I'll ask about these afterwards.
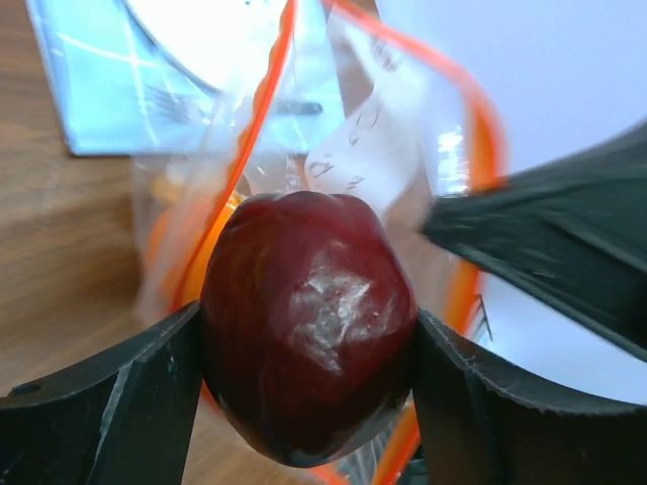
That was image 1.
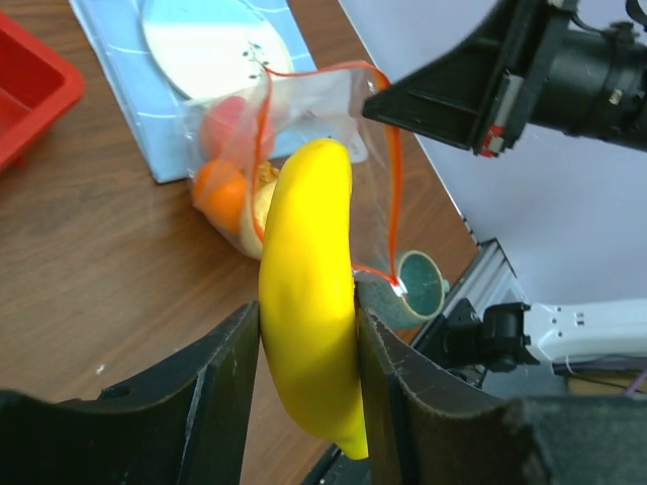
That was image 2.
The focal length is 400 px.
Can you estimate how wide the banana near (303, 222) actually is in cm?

3.3

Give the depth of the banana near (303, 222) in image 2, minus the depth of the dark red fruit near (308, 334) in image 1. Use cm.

3.3

